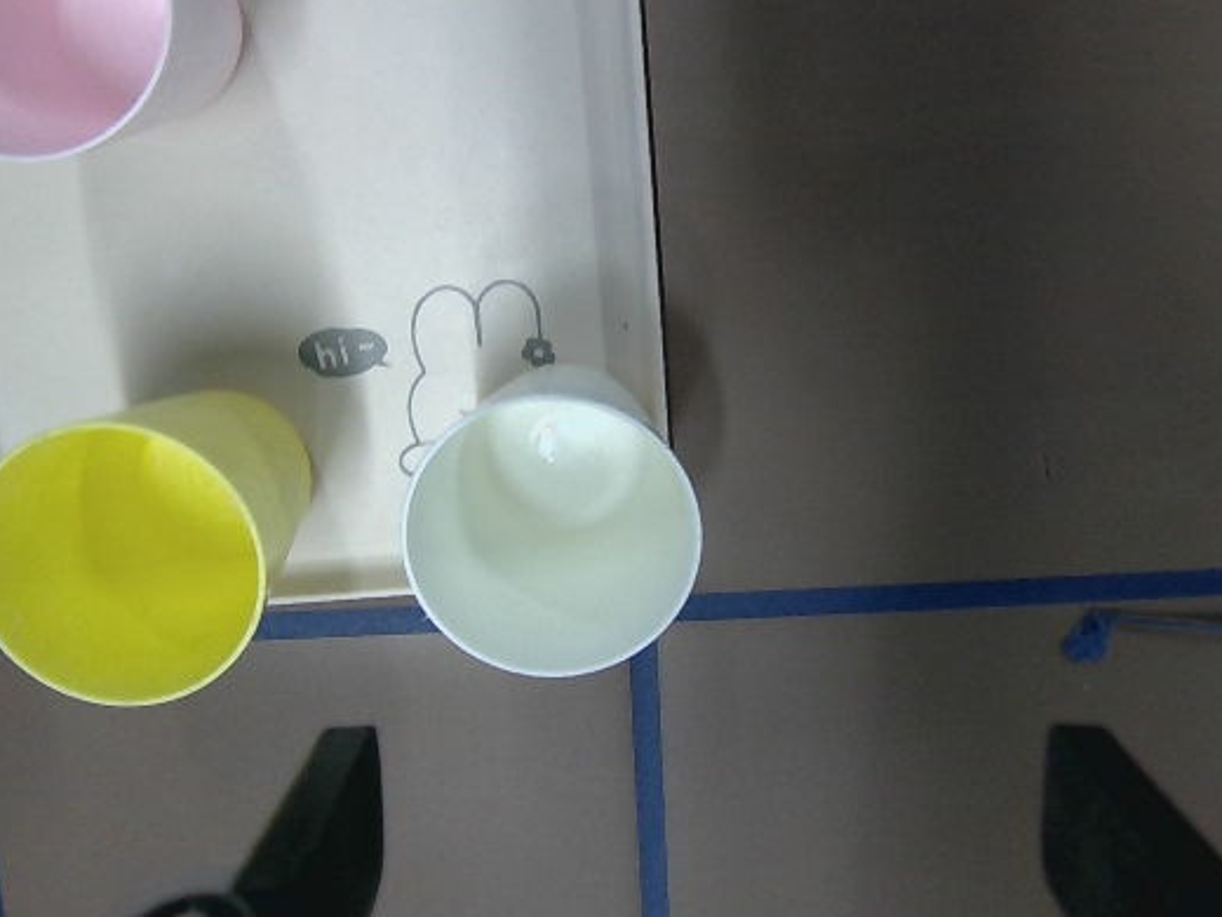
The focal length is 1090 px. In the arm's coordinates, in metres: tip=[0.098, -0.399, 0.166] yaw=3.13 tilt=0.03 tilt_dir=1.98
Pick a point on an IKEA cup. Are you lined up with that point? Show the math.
IKEA cup: pixel (551, 516)
Spot straight below the gripper: (683, 511)
Gap right in the picture ≈ -0.041 m
Gap up in the picture ≈ -0.023 m
Picture right, in the arm's axes = (cos(yaw), sin(yaw)) = (cos(3.13), sin(3.13)) = (-1.000, 0.012)
Picture up, in the arm's axes = (-sin(yaw), cos(yaw)) = (-0.012, -1.000)
Move = gap right · picture right + gap up · picture up = -0.041 · (-1.000, 0.012) + (-0.023) · (-0.012, -1.000) = (0.041, 0.023) m
Target = tip + move = (0.098, -0.399) + (0.041, 0.023) = (0.139, -0.376) m
Length of the move = √(0.041² + 0.023²) = 0.047 m
Lined up (within 0.02 m)? 0.047 ≥ 0.02, so no
